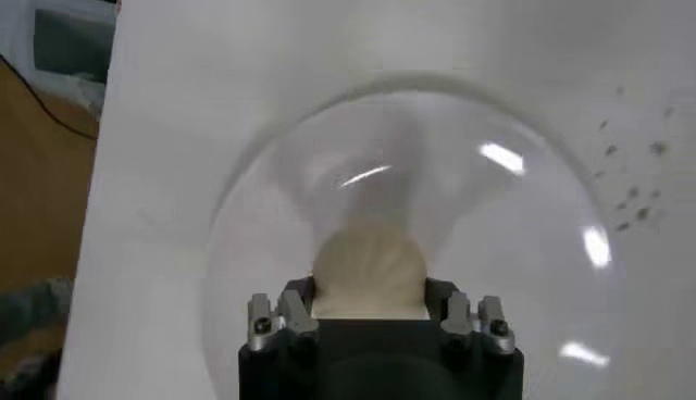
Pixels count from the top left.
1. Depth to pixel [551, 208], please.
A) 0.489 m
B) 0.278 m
B)
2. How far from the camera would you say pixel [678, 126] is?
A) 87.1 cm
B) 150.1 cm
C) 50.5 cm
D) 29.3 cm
D)
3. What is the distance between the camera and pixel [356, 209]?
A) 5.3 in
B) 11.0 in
B)
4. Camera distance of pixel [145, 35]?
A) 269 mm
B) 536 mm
A)
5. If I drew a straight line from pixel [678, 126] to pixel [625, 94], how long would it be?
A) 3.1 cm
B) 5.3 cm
B)
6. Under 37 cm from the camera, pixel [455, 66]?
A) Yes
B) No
A)
